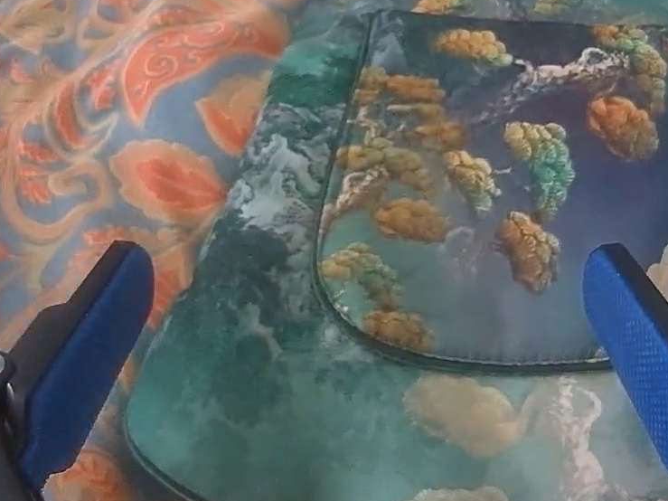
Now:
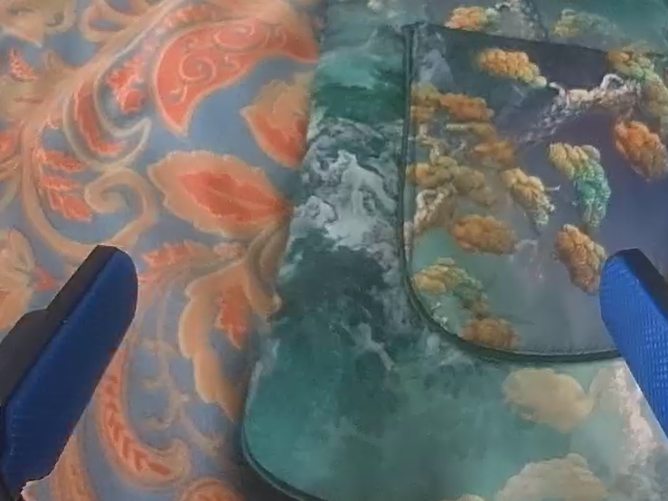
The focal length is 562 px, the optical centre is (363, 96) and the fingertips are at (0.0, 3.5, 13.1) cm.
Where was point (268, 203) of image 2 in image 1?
[212, 191]
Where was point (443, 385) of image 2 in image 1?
[335, 382]
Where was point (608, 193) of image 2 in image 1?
[572, 175]
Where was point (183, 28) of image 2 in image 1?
[156, 30]
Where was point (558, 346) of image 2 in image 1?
[484, 353]
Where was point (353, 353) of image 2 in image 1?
[235, 333]
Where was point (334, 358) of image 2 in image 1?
[215, 337]
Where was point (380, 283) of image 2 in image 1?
[281, 265]
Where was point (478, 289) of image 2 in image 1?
[390, 279]
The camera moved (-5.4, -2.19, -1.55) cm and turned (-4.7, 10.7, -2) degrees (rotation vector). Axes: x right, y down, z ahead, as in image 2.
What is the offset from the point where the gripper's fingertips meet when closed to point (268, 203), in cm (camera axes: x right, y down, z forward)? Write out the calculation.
In image 1: (212, 191)
Lens distortion: small
Corrected for the turn = (212, 191) rotated by (4.7, -10.7, 2) degrees = (92, 142)
Disparity in x = 92 - 268 = -176 px
Pixels from centre = 92 - 363 = -271 px
Depth = (focal length * move right - pixels from centre * move ahead) / disparity = (562 * (-5.4) - (-271) * (-1.55)) / (-176) = (-3034.8 - 420.05) / (-176) = -3454.85 / (-176) = 19.6 cm
Right of the camera = (x - centre x) * depth / focal length = (268 - 363) * 19.6 / 562 = -3.3 cm
Down from the camera = (y - centre y) * depth / focal length = (203 - 96) * 19.6 / 562 = 3.7 cm
From the fingertips = (right, down, depth) - fingertips = (-3.3, 3.7, 19.6) - (0.0, 3.5, 13.1) = (-3.3, 0.2, 6.5) cm
Would the fingertips close on that exact spot? no
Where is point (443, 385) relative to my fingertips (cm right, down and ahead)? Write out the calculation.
In image 1: (335, 382)
Lens distortion: large, but it mostly cancels out here
Corrected for the turn = (335, 382) rotated by (4.7, -10.7, 2) degrees = (221, 330)
Disparity in x = 221 - 443 = -222 px
Pixels from centre = 221 - 363 = -142 px
Depth = (focal length * move right - pixels from centre * move ahead) / disparity = (562 * (-5.4) - (-142) * (-1.55)) / (-222) = (-3034.8 - 220.1) / (-222) = -3254.9 / (-222) = 14.7 cm
Right of the camera ~ 2.3 cm
Down from the camera ~ 8.5 cm
From the fingertips = (right, down, depth) - fingertips = (2.3, 8.5, 14.7) - (0.0, 3.5, 13.1) = (2.3, 5.0, 1.6) cm
Would the fingertips close on that exact spot? no
